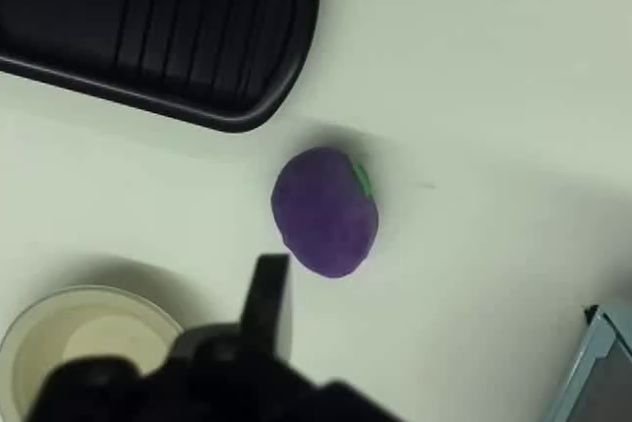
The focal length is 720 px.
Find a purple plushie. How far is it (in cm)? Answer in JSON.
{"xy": [321, 195], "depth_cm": 45.4}
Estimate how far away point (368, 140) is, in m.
0.50
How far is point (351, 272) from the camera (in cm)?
47.8
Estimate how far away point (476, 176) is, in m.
0.50
